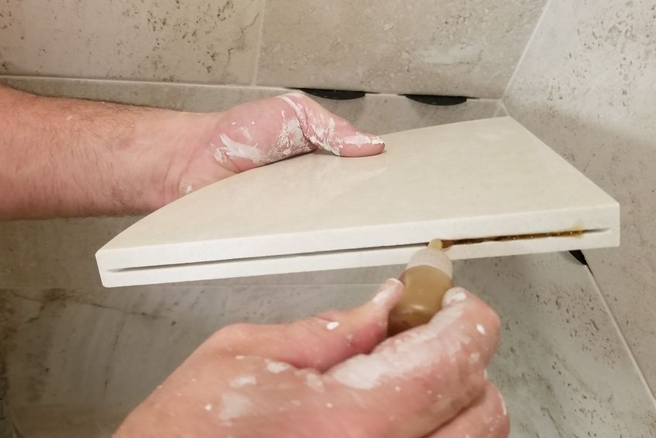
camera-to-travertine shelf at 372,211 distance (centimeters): 28.0
